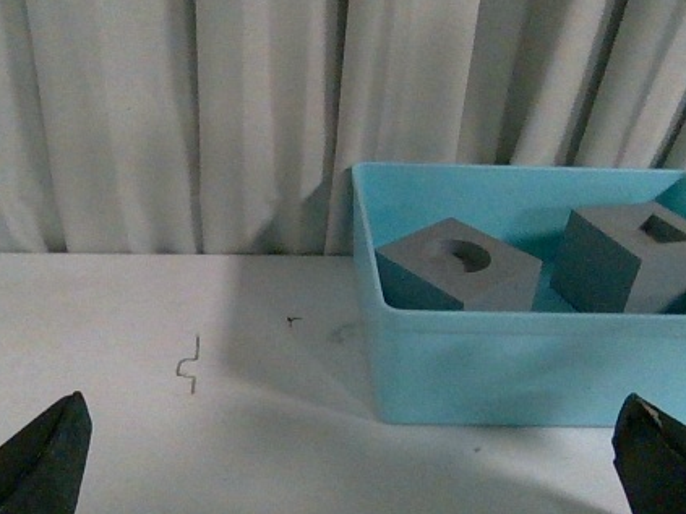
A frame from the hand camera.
From where the picture was taken, the box near (540, 370) is about 43.6 cm away.
The estimated depth of the surface at (143, 15) from the camera is 49.9 cm.
The surface at (244, 402) has a depth from the camera of 46.8 cm.
The picture puts the surface at (414, 354) at a depth of 42.0 cm.
